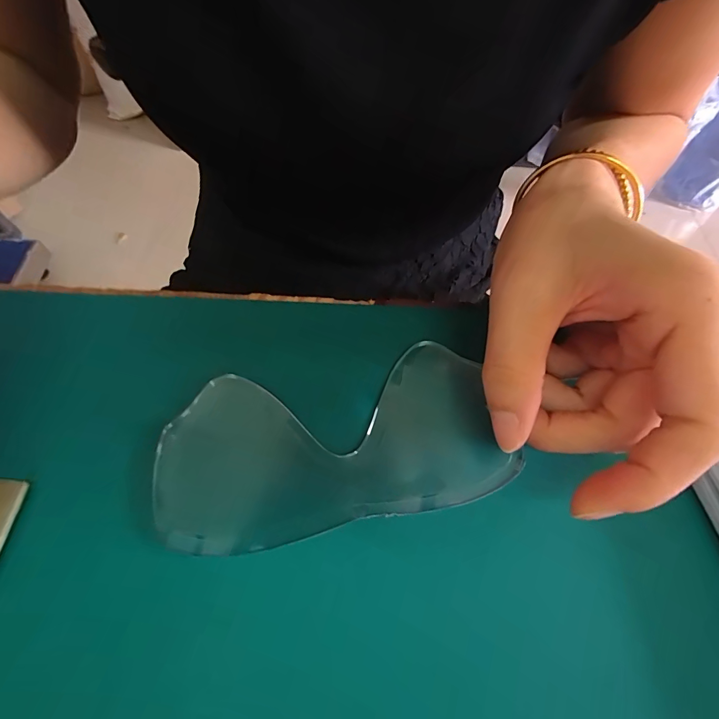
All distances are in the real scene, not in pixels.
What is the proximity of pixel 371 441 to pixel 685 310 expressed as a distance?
10.7 centimetres

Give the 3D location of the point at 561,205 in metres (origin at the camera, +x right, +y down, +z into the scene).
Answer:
(0.078, -0.060, 0.147)

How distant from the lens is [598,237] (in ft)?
0.432

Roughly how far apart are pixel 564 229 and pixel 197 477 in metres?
0.162

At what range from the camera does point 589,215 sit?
14.0 cm

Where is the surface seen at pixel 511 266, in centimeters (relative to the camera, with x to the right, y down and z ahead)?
(5.5, -3.4, 13.9)

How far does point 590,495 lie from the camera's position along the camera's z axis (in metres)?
0.113

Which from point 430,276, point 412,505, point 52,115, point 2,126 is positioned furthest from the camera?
point 430,276

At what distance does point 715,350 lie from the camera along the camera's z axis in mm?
101

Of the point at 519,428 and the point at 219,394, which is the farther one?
the point at 219,394

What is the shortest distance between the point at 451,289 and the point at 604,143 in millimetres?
145

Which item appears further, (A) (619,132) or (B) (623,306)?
(A) (619,132)

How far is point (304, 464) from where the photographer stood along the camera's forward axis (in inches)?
5.69

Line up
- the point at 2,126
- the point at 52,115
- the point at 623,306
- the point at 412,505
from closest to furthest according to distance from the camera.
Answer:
1. the point at 623,306
2. the point at 412,505
3. the point at 2,126
4. the point at 52,115

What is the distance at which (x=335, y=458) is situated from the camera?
5.74 inches

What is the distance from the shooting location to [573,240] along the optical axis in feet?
0.441

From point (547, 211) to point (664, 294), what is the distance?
0.056 meters

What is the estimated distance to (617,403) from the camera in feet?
0.424

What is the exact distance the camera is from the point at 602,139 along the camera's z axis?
240 mm

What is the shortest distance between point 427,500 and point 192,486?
8.6cm

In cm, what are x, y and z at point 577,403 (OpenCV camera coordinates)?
(8.3, 1.7, 14.5)

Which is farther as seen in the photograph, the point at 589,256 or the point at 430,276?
the point at 430,276
